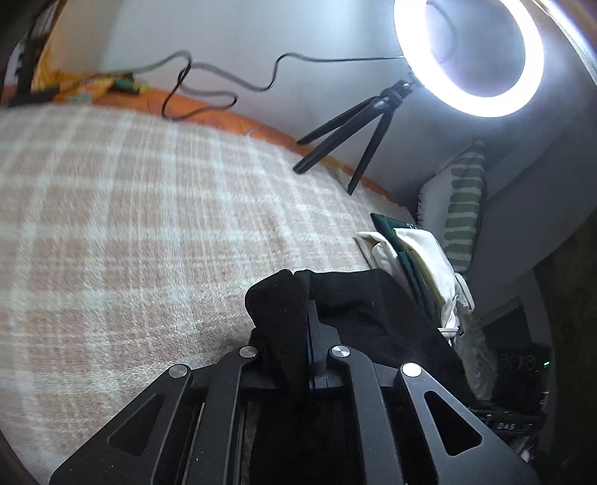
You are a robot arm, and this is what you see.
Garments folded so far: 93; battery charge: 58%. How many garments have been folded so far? So far, 93 garments have been folded.
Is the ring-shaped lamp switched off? No, it's lit.
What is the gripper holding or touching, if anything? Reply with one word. Cloth
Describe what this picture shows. A black gripper has hold of some dark fabric over a pale checked bedspread, with folded cloths, a striped pillow and a glowing ring light on a tripod beyond it.
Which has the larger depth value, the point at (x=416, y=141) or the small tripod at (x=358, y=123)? point at (x=416, y=141)
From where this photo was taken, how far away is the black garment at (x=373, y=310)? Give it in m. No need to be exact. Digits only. 0.16
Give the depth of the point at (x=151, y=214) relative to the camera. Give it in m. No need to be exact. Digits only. 0.12
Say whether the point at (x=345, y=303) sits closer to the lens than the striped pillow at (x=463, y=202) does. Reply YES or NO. YES
